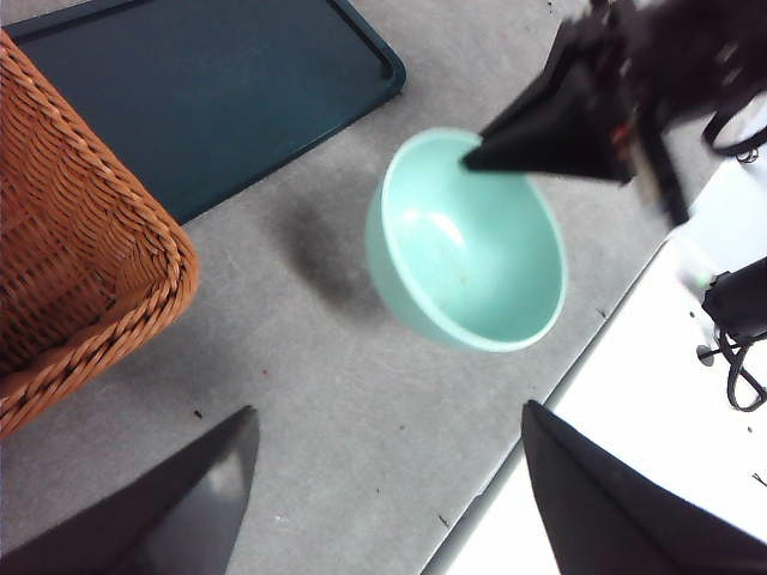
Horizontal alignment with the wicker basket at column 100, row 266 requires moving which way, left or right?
Pretty sure it's left.
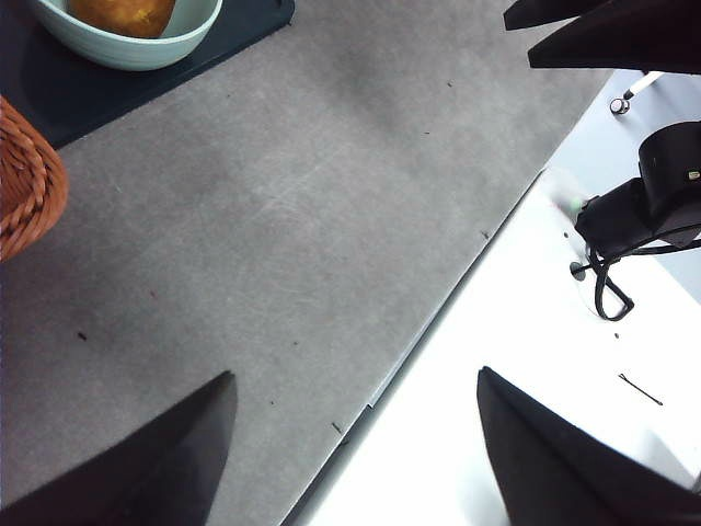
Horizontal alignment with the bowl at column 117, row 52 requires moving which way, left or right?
Pretty sure it's left.
